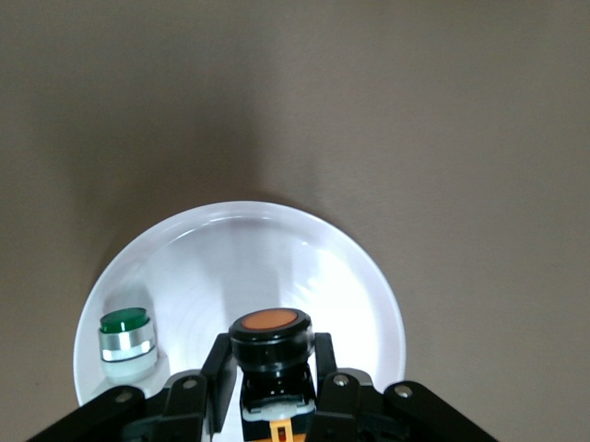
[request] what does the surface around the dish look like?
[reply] it's a plain, smooth, brownish-grey surface with a soft shadow on it.
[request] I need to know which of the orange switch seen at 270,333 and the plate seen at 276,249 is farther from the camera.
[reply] the plate
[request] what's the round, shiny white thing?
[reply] a white plate
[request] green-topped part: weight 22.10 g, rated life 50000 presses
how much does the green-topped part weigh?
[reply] the green-topped part weighs 22.10 g.
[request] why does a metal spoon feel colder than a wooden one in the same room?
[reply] metal conducts heat away from your hand faster than wood does.
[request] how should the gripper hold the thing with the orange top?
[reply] grip it firmly around its black sides and keep off the orange top so it doesn't get pressed.
